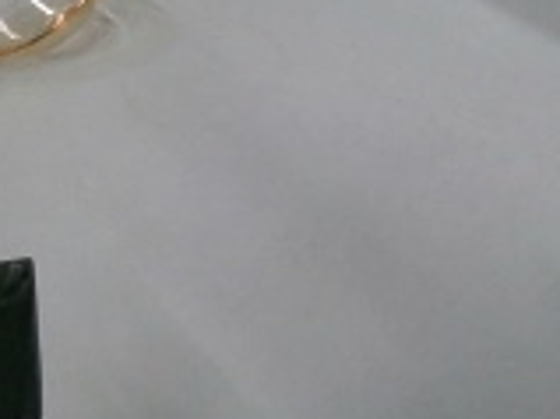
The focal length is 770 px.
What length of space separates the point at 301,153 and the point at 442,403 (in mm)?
62

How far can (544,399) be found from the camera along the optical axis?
12.7cm

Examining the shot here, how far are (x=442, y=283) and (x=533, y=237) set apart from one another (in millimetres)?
21

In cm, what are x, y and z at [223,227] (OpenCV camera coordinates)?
(-1.1, 0.4, 15.4)

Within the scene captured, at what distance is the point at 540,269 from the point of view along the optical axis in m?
0.142

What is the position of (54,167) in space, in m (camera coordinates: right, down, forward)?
(-0.049, -0.009, 0.168)

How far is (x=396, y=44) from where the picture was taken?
184 mm

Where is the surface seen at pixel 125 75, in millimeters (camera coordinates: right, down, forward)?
(-37, -32, 185)

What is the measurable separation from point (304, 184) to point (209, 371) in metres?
0.045

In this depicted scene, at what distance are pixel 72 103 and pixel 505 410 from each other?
0.117 metres

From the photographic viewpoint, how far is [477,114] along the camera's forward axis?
16.8 cm

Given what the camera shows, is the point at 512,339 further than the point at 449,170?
No

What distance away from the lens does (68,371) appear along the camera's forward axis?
0.137 m

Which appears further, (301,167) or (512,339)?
(301,167)

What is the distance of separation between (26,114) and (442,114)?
0.312 feet

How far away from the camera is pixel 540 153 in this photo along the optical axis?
160 millimetres

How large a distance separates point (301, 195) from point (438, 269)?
3.2 centimetres

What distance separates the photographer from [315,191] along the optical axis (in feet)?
0.518

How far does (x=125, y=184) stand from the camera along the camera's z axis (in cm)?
16.3

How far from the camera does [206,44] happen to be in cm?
18.9
